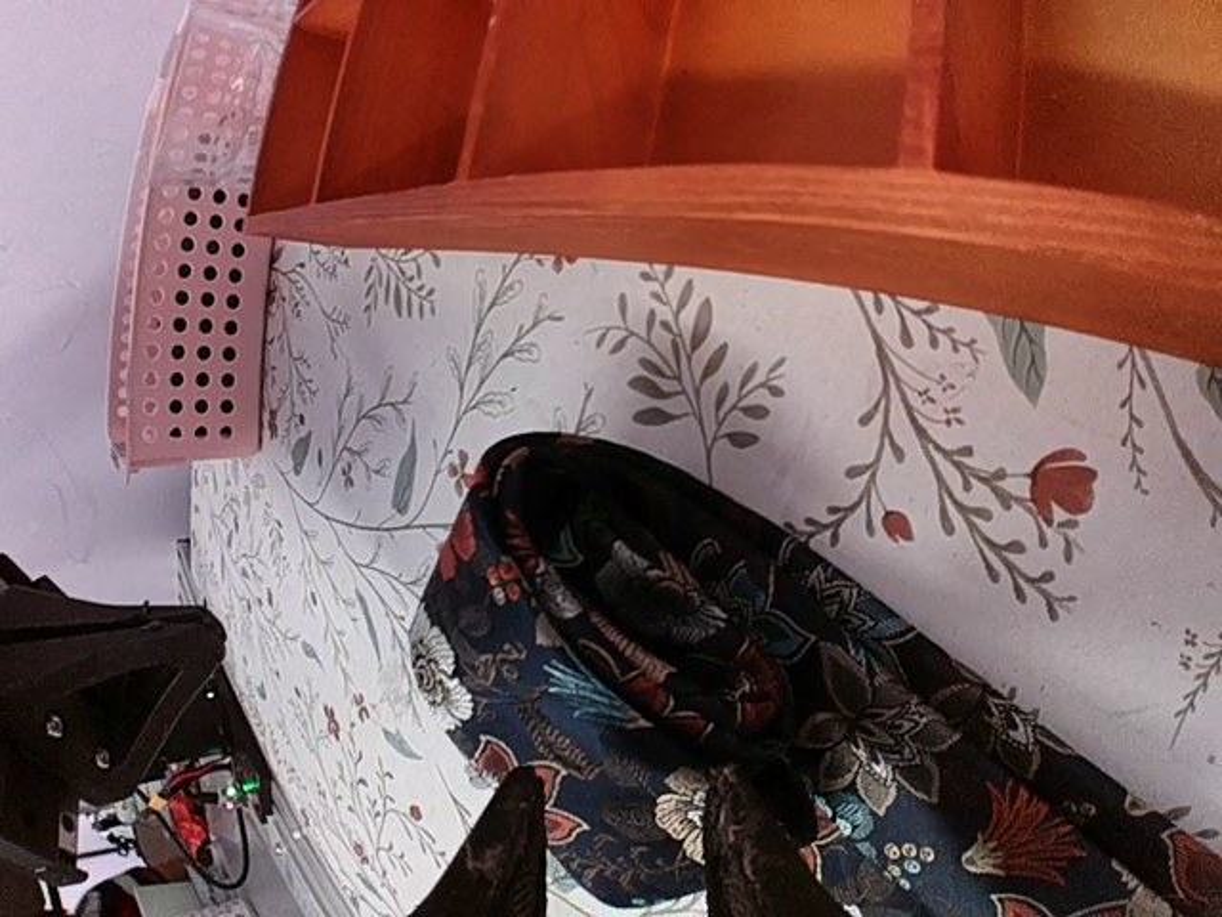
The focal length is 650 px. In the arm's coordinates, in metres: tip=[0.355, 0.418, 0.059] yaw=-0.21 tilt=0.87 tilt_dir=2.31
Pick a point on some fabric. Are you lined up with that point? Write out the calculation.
Fabric: at (625, 635)
Going straight down, the gripper lands at: (647, 774)
Error right in the picture ≈ -0.008 m
Error up in the picture ≈ 0.023 m
Picture right, in the arm's axes = (cos(yaw), sin(yaw)) = (cos(-0.21), sin(-0.21)) = (0.978, -0.208)
Picture up, in the arm's axes = (-sin(yaw), cos(yaw)) = (0.208, 0.978)
Move = error right × picture right + error up × picture up = -0.008 × (0.978, -0.208) + 0.023 × (0.208, 0.978) = (-0.003, 0.024) m
Target = tip + move = (0.355, 0.418) + (-0.003, 0.024) = (0.352, 0.442) m
Length of the move = √((-0.003)² + 0.024²) = 0.024 m
Lined up (within 0.02 m)? 0.024 ≥ 0.02, so no
